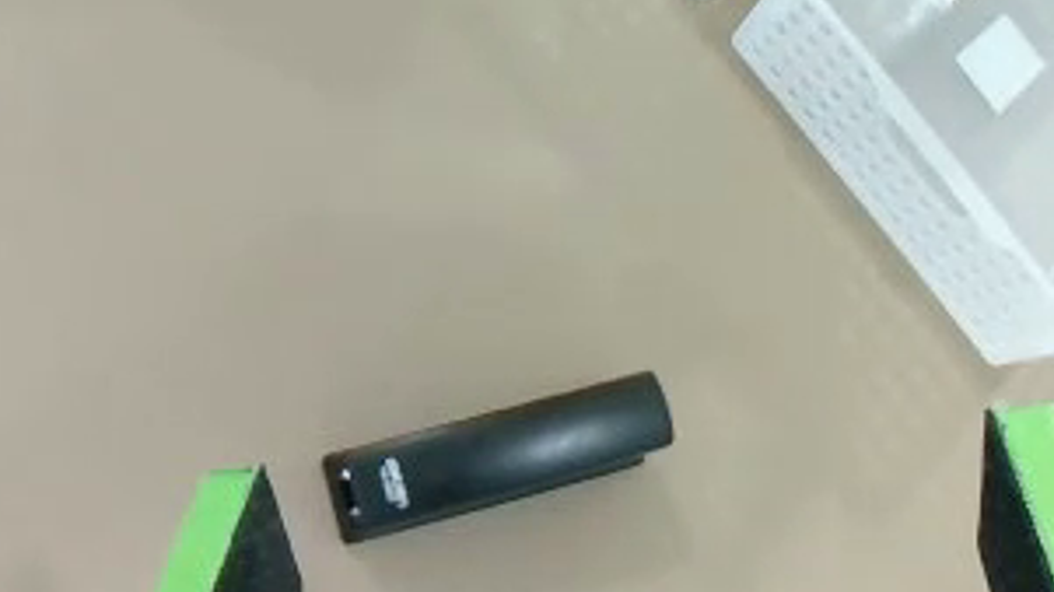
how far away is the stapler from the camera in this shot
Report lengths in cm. Approximately 42cm
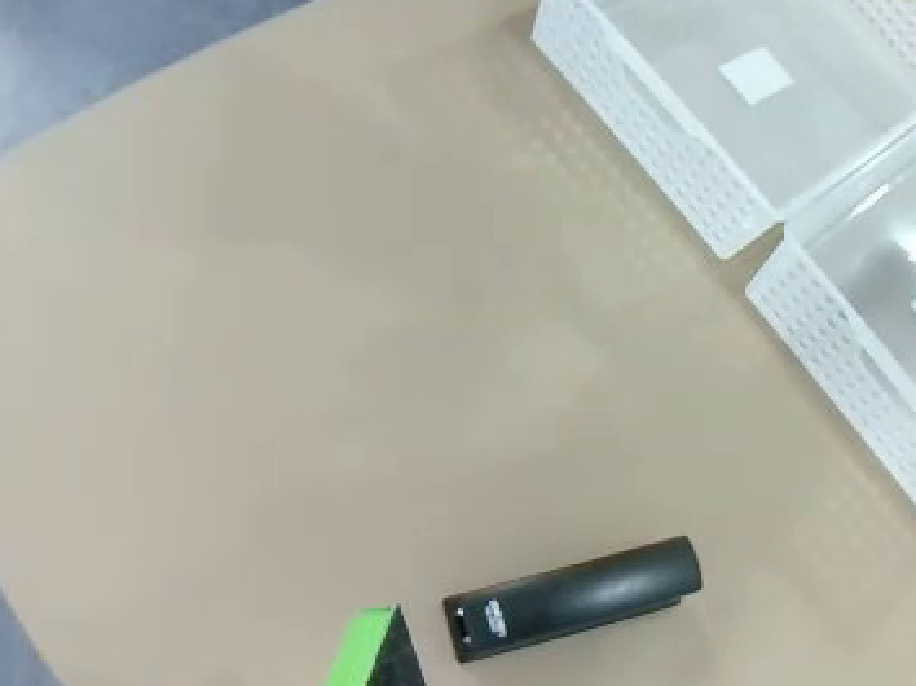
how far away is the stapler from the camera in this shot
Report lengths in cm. Approximately 42cm
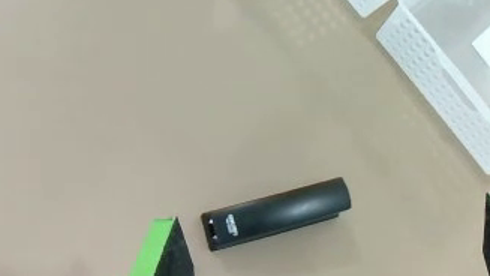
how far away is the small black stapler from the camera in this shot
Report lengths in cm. Approximately 42cm
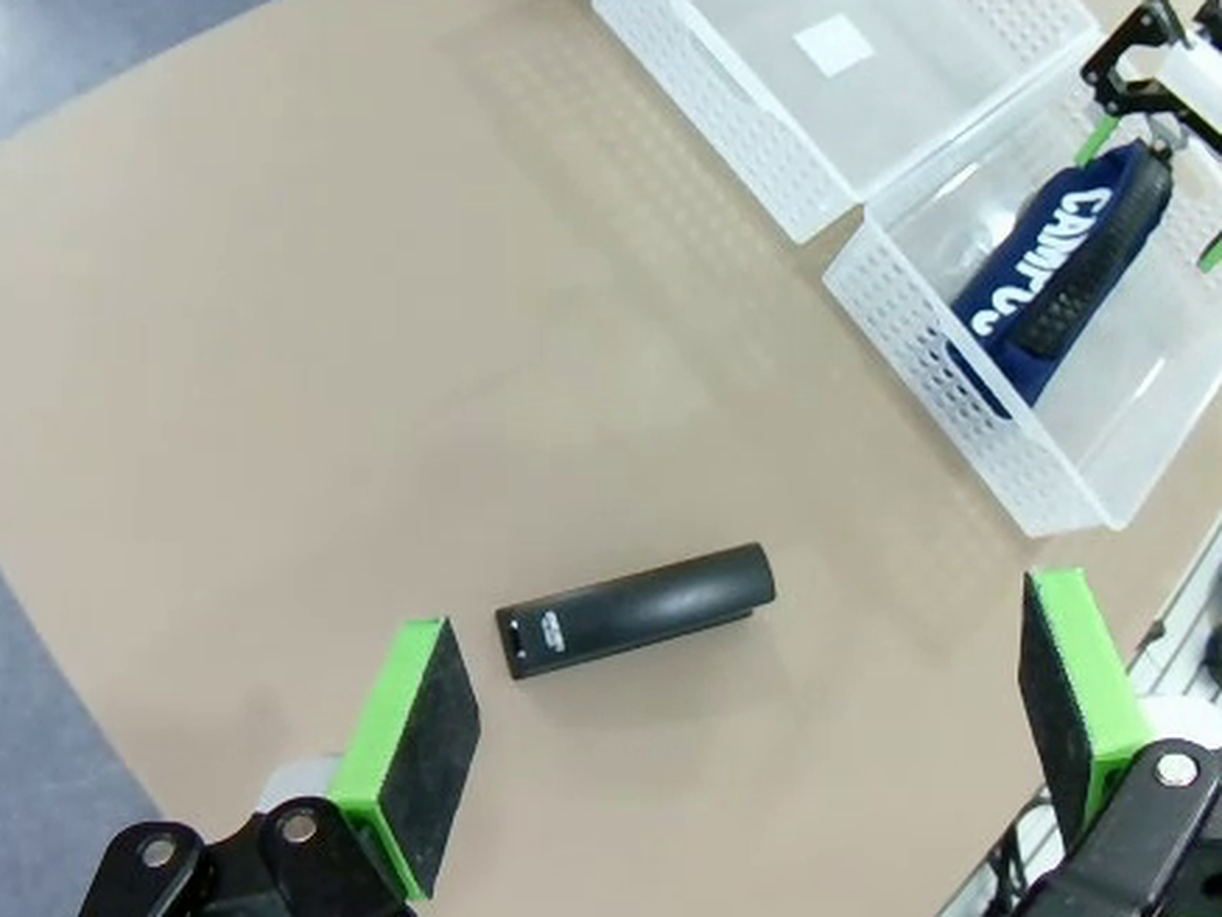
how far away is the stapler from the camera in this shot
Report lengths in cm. Approximately 42cm
